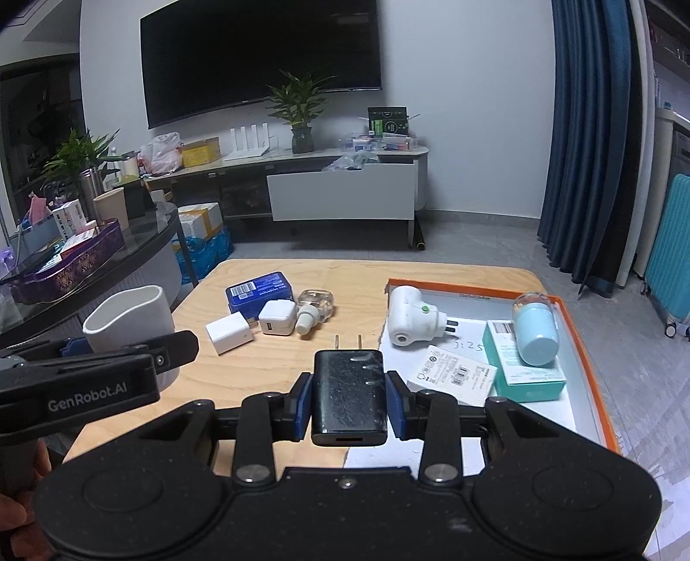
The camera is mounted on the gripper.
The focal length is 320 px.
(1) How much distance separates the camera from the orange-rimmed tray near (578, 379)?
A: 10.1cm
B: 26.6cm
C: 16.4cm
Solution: B
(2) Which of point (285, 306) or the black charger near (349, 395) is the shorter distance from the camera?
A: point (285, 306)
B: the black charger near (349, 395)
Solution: B
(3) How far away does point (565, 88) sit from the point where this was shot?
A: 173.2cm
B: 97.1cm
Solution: B
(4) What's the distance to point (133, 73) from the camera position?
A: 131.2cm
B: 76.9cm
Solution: A
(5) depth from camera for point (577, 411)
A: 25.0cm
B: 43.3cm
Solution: A
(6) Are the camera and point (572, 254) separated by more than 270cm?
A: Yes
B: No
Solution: B
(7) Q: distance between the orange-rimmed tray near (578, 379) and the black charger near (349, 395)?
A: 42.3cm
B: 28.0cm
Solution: B
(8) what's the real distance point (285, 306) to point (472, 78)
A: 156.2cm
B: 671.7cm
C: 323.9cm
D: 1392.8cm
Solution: A
